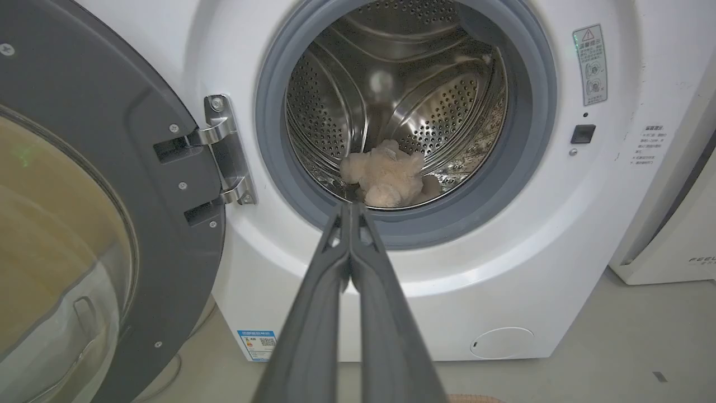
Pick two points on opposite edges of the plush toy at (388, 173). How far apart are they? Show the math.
True span ≈ 16.4 cm
Edges: (340, 173), (419, 173)
Apparent span = 419 - 340 = 79 px
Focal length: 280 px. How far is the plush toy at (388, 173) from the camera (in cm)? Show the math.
Distance from the camera = focal length × true span / apparent span = 280 × 16.4 / 79 = 58.1 cm
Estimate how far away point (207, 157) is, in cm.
29.1
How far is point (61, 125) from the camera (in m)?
0.200
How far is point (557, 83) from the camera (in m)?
0.287
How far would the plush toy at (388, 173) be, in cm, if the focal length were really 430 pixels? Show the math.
Distance from the camera = focal length × true span / apparent span = 430 × 16.4 / 79 = 89.3 cm
